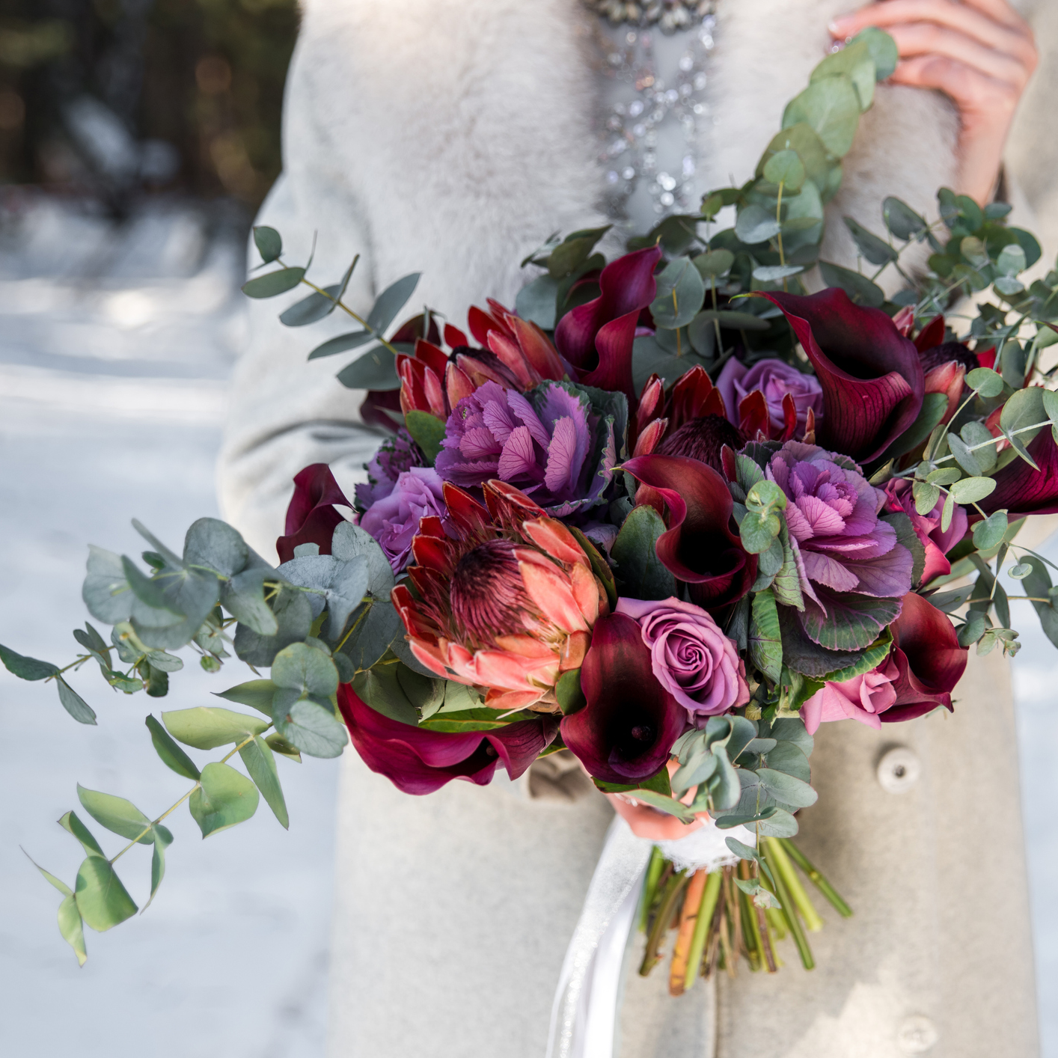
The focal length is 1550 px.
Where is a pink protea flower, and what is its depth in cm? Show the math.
Location: (500, 597)
Edge pixels: (454, 485), (545, 711)
Apparent size = √((545 − 454)² + (711 − 485)²) = 244 px
Real size ≈ 10.6 cm
Depth = focal length × real size ÷ apparent size = 1550 × 10.6 ÷ 244 = 67.3 cm
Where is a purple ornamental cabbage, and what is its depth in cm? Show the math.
Location: (839, 546)
Edge pixels: (808, 444), (870, 641)
Apparent size = √((870 − 808)² + (641 − 444)²) = 207 px
Real size ≈ 9.0 cm
Depth = focal length × real size ÷ apparent size = 1550 × 9.0 ÷ 207 = 67.4 cm
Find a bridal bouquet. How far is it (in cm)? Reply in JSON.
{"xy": [645, 525], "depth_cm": 69.2}
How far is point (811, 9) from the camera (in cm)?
99.5
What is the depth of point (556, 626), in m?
0.678
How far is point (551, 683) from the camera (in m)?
0.695
